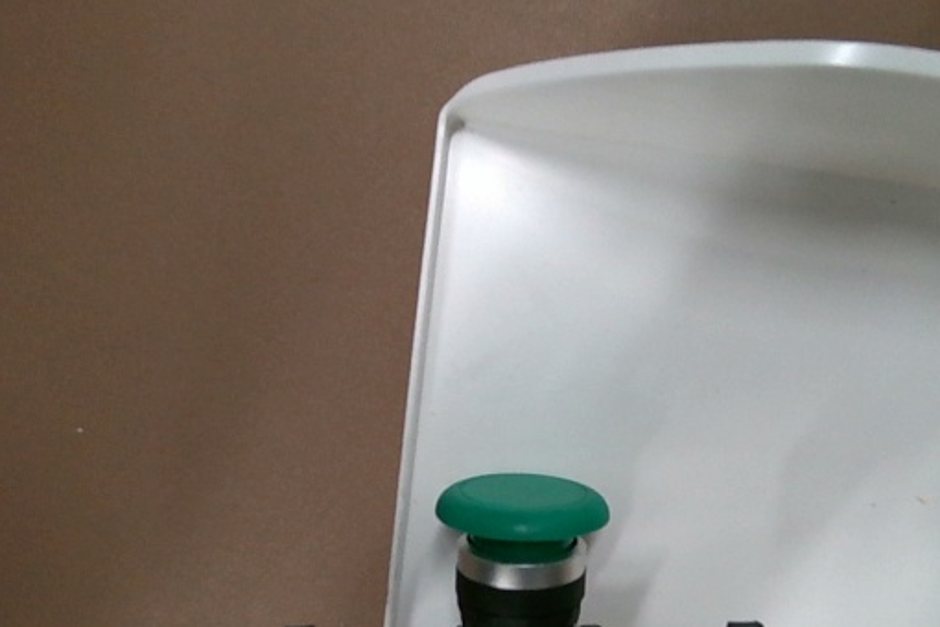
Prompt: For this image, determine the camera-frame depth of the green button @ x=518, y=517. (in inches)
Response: Along the camera's viewing axis, the green button @ x=518, y=517 is 5.8 inches out.

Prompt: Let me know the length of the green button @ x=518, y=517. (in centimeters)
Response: The maximum extent of the green button @ x=518, y=517 is roughly 3.6 centimeters.

